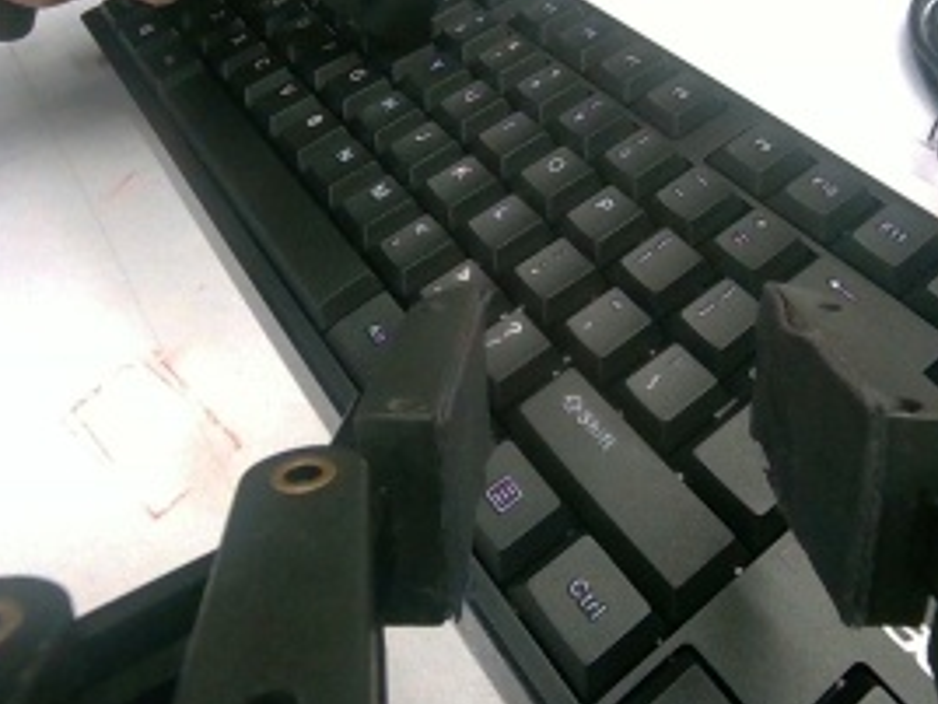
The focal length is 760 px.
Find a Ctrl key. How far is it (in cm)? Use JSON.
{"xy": [589, 618], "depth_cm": 12.4}
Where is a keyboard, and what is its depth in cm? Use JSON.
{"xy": [523, 155], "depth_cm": 19.2}
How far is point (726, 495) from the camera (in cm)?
13.4
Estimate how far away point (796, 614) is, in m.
0.12
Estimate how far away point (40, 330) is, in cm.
20.0
